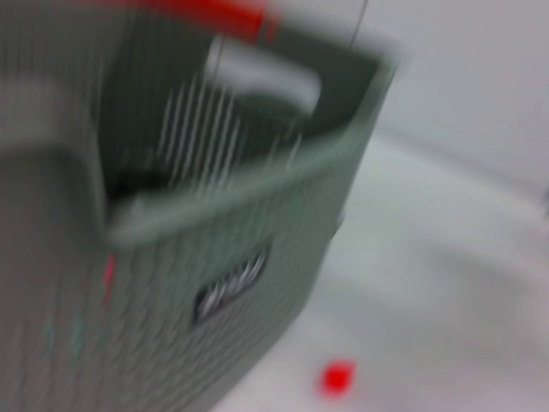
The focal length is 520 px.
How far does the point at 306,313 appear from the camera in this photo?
386 millimetres

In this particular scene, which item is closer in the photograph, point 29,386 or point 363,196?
point 29,386

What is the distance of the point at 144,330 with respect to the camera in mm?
202

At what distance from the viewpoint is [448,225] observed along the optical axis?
22.52 inches

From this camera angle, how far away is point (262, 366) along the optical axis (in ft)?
1.087

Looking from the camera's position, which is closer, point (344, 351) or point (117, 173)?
point (344, 351)

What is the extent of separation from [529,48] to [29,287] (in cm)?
81.1

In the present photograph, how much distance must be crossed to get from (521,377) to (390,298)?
10.7 centimetres

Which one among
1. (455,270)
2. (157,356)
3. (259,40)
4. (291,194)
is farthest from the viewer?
(455,270)

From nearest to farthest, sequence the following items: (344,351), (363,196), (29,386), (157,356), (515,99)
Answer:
1. (29,386)
2. (157,356)
3. (344,351)
4. (363,196)
5. (515,99)

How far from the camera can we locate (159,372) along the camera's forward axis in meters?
0.226

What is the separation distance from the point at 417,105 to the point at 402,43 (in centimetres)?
10.4

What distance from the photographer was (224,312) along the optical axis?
0.249 m

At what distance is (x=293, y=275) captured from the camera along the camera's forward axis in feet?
1.021

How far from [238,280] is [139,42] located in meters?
0.273

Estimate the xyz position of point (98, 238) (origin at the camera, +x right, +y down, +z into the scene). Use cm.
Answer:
(-5.2, 0.9, 15.9)

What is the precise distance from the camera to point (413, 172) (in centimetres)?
69.1

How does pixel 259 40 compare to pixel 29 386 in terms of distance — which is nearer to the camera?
pixel 29 386

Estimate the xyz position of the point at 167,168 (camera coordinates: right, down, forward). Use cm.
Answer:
(-9.2, -3.8, 47.7)

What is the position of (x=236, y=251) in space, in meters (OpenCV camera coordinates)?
(-0.014, 0.019, 0.231)

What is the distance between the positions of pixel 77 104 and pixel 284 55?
0.551ft

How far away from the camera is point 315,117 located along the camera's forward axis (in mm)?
401

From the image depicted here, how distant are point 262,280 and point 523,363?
0.799 ft
